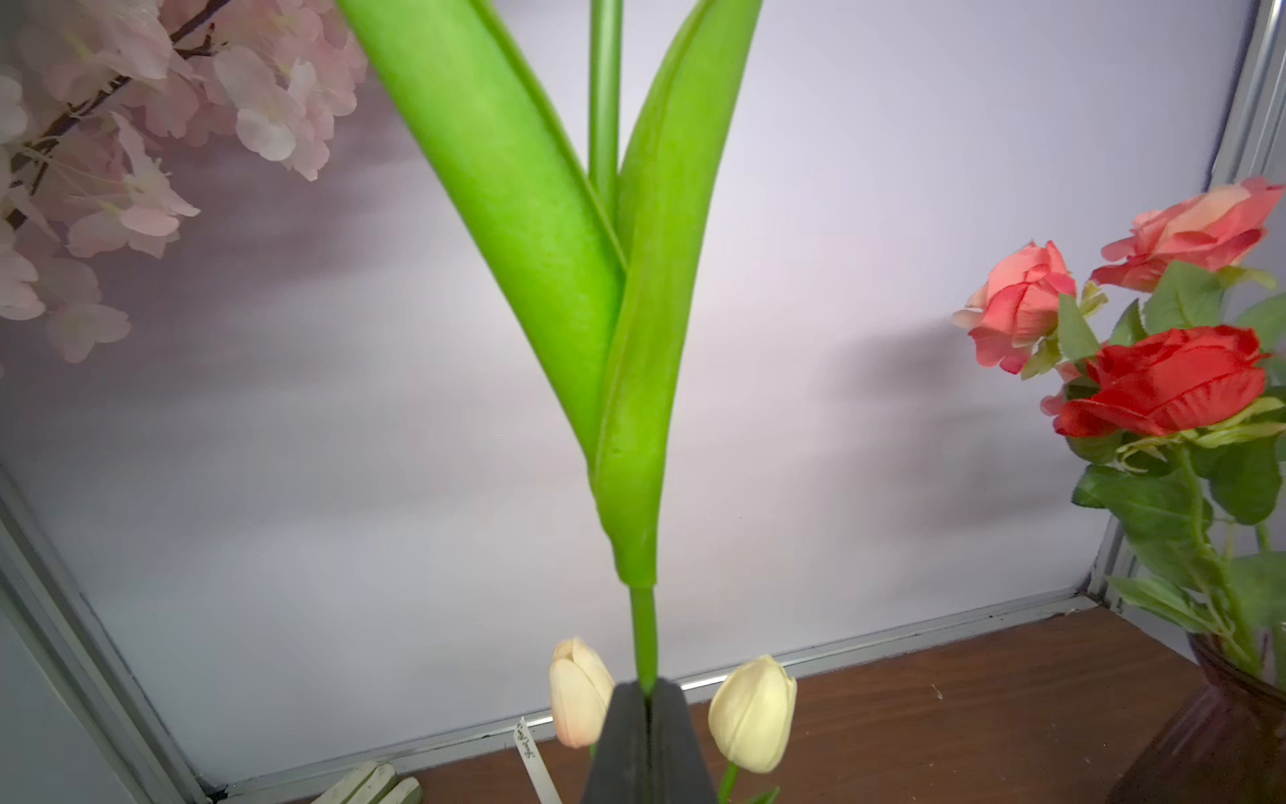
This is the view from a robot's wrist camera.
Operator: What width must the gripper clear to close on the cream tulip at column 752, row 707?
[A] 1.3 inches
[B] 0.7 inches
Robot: [A] 1.3 inches
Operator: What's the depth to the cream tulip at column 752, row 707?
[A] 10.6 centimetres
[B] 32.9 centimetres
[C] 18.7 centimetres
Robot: [C] 18.7 centimetres
